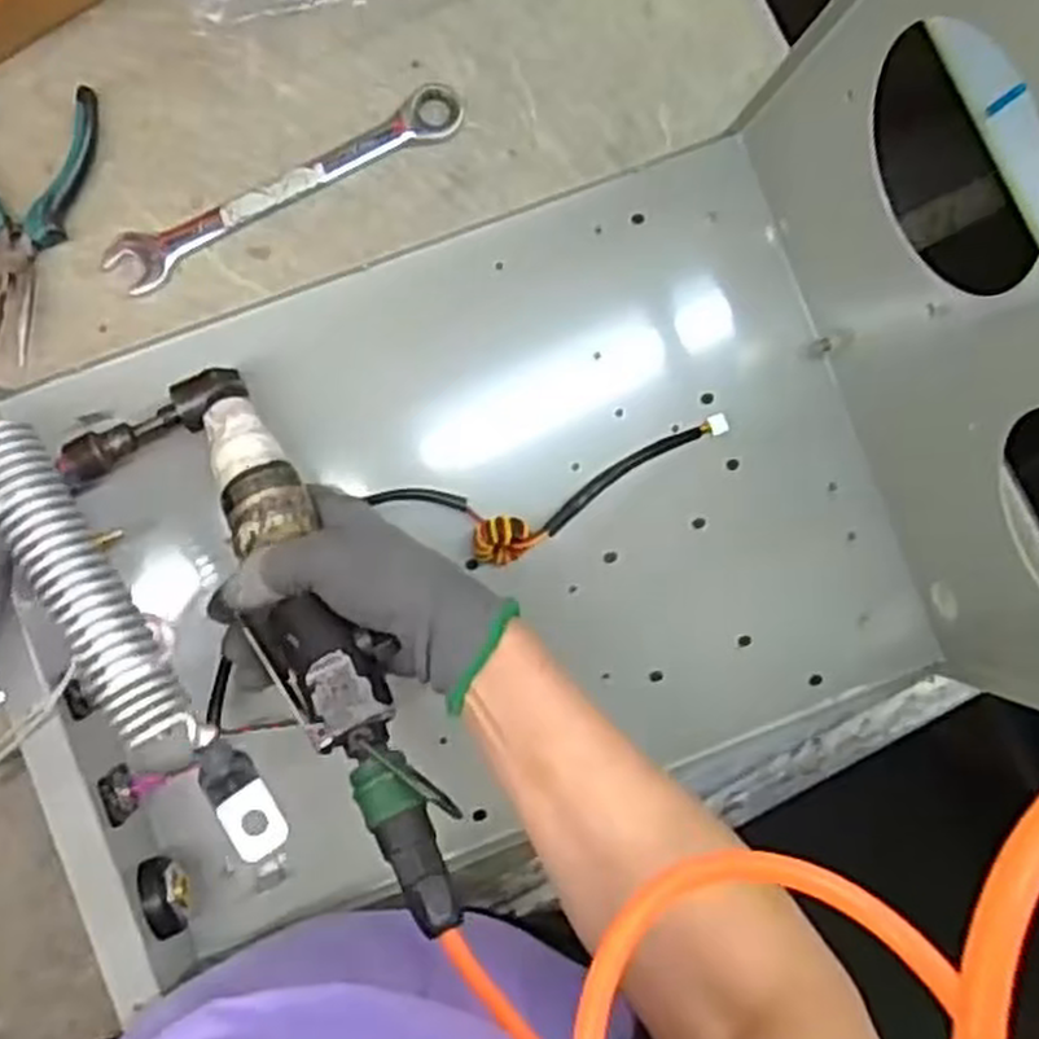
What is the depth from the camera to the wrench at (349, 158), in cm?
57.3
